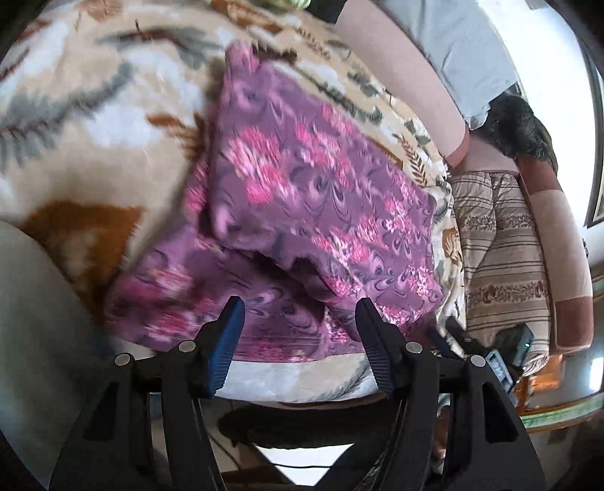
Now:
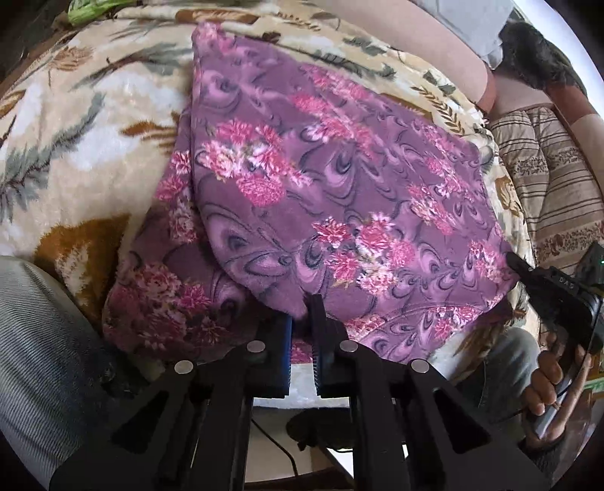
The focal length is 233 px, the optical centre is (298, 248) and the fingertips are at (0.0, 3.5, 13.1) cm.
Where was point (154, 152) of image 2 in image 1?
[177, 152]
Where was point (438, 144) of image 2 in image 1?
[404, 186]
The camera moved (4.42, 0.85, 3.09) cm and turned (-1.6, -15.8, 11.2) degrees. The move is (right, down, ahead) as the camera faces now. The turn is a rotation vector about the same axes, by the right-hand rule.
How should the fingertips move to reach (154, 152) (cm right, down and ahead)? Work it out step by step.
In image 1: (177, 152)
Lens distortion: too large to triangulate
Depth by eye: about 13.7 cm
Right of the camera: about -10.6 cm
Down from the camera: about -7.0 cm
Offset = (right, down, depth) - fingertips = (-10.6, -7.0, 13.7) - (0.0, 3.5, 13.1) = (-10.6, -10.5, 0.6) cm
Between the fingers? no
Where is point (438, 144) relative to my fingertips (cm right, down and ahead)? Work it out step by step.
In image 1: (404, 186)
Lens distortion: too large to triangulate
Depth by eye: about 23.7 cm
Right of the camera: about 17.9 cm
Down from the camera: about -13.3 cm
Offset = (right, down, depth) - fingertips = (17.9, -13.3, 23.7) - (0.0, 3.5, 13.1) = (17.9, -16.8, 10.6) cm
Between the fingers? no
